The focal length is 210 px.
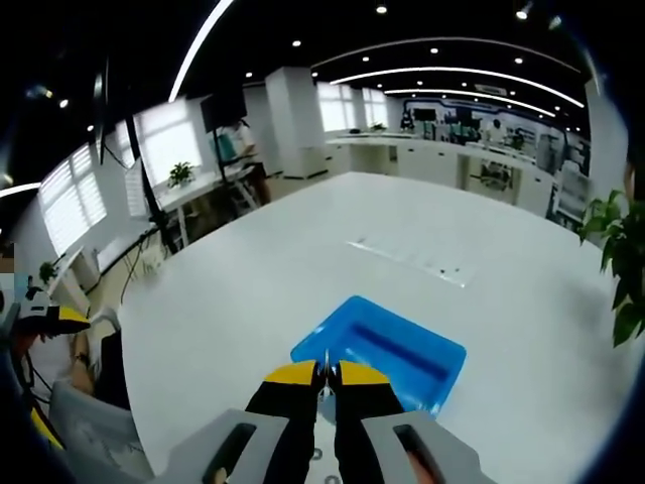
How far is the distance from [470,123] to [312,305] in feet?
17.132

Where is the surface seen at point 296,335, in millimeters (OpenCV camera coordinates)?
(-41, 113, 299)

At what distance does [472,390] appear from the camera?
17.8 centimetres

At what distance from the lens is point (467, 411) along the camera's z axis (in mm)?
158

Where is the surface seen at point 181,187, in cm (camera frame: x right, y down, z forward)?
(-180.9, -90.1, 214.9)

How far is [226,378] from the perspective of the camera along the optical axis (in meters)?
0.243

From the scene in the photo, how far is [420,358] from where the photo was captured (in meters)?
0.229

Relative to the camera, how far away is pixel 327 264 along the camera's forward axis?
0.429 metres

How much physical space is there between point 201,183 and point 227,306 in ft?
7.035

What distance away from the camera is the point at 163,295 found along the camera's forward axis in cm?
40.9

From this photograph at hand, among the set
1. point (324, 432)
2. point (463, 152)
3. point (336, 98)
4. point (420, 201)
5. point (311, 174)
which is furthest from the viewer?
point (336, 98)

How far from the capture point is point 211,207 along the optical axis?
238.0 cm

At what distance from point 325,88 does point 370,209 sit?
5.194 meters

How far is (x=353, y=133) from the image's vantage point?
4911 mm

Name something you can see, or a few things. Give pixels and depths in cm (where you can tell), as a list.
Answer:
- container [389, 349]: 25.3 cm
- tweezers [327, 359]
- potted plant [615, 272]

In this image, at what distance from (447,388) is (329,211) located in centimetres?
58.0

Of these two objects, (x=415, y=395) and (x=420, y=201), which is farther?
(x=420, y=201)

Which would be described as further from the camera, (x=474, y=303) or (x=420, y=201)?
(x=420, y=201)
